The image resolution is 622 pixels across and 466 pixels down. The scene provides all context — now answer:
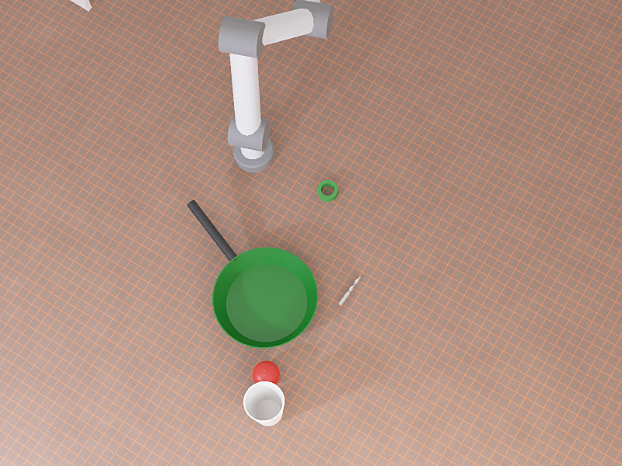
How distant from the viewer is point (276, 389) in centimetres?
255.6

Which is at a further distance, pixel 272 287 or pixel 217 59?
pixel 217 59

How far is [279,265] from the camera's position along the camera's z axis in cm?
274.5

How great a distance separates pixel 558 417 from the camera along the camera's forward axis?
2586 mm

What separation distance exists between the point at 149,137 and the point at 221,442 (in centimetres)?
77.1

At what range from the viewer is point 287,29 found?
2540 millimetres

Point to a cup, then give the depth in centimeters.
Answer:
[264,403], 263.3 centimeters

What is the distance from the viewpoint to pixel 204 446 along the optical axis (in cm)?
261.1

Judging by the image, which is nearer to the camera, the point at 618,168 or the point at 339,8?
the point at 618,168

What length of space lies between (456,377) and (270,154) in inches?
26.77

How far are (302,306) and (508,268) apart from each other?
0.477m

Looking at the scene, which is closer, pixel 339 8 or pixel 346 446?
pixel 346 446

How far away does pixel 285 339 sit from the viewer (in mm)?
2660

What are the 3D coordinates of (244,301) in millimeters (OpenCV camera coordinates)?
(-152, 157, 2720)

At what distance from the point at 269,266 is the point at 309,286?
0.368ft

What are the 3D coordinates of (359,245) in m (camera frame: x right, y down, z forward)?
(0.112, 0.030, 2.757)

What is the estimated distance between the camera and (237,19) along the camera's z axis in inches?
97.27

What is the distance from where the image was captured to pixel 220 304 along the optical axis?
8.862ft
